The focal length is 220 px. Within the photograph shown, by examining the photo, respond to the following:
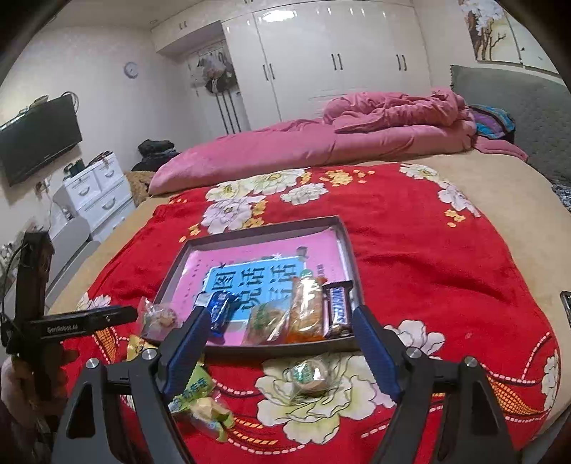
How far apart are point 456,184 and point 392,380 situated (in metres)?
0.624

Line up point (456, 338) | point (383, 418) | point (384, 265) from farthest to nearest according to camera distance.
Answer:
1. point (384, 265)
2. point (456, 338)
3. point (383, 418)

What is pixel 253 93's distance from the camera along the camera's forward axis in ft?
6.962

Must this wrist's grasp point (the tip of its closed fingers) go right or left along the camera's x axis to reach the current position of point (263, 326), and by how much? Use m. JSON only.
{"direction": "left", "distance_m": 0.023}

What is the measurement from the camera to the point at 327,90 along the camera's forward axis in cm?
200.5

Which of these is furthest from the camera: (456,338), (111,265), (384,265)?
(111,265)

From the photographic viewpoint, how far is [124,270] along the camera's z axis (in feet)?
1.417

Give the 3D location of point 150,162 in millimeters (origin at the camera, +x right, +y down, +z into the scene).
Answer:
(-1341, -881, 1794)

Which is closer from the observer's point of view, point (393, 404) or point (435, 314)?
point (393, 404)

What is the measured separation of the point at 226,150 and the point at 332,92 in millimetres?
2087

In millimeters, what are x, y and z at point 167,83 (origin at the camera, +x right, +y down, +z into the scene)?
(-1589, -2290, 2042)

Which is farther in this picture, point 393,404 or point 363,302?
point 363,302

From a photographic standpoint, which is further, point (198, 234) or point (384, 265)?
point (198, 234)

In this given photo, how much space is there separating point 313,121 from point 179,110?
8.380ft

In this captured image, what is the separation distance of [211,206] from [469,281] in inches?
22.92

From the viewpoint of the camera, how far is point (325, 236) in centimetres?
36.9

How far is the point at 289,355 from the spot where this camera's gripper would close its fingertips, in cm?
12.7

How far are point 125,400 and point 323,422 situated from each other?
26.4cm

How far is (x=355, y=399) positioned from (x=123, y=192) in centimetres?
186.3

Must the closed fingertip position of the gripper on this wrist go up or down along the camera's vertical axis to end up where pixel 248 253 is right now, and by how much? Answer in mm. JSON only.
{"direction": "up", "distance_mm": 31}

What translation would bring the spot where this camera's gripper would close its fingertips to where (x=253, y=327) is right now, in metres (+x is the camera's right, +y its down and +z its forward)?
(-0.034, 0.051, 0.107)

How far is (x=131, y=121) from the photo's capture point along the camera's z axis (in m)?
1.628

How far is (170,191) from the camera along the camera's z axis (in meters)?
0.826

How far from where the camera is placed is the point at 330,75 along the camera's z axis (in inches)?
73.77

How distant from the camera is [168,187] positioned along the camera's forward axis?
31.55 inches

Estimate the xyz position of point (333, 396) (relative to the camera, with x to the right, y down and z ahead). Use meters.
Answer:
(0.050, 0.146, 0.181)

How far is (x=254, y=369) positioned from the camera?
226mm
